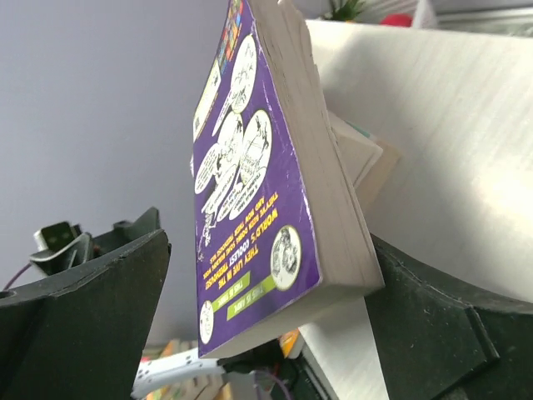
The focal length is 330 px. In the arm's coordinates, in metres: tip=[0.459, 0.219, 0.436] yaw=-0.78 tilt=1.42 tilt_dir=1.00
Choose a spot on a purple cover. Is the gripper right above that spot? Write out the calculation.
Purple cover: pixel (256, 247)
Going straight down, the gripper lands at: (261, 238)
Offset right in the picture ≈ 0.003 m
Offset up in the picture ≈ -0.006 m
Picture right, in the arm's axes = (cos(yaw), sin(yaw)) = (cos(-0.78), sin(-0.78)) = (0.711, -0.703)
Picture up, in the arm's axes = (-sin(yaw), cos(yaw)) = (0.703, 0.711)
Move = offset right * picture right + offset up * picture up = 0.003 * (0.711, -0.703) + (-0.006) * (0.703, 0.711) = (-0.002, -0.006) m
New position = tip + move = (0.459, 0.219) + (-0.002, -0.006) = (0.457, 0.213) m
Length of the move = sqrt((-0.002)^2 + (-0.006)^2) = 0.006 m
Lined up (within 0.02 m)? 0.006 < 0.02, so yes
